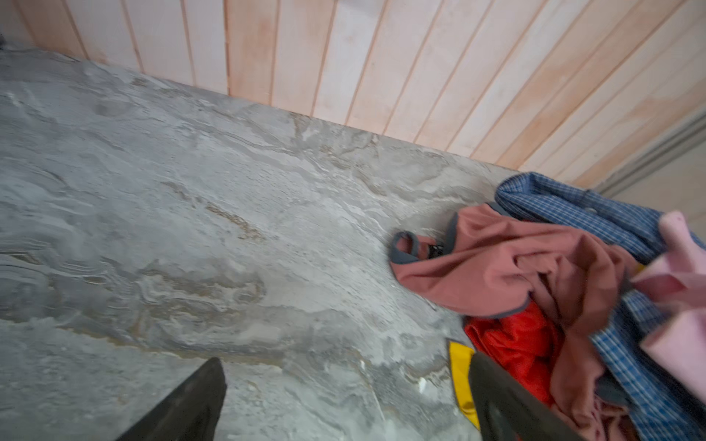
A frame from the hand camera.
On a centred gripper, which side is a bumper pad against the blue checked shirt at pixel [535, 198] least needed, right or left?
Answer:
Left.
To hold on to the red cloth at pixel [520, 340] for as long as possible while panning, which way should the camera go, left or right?
Answer:
Right.
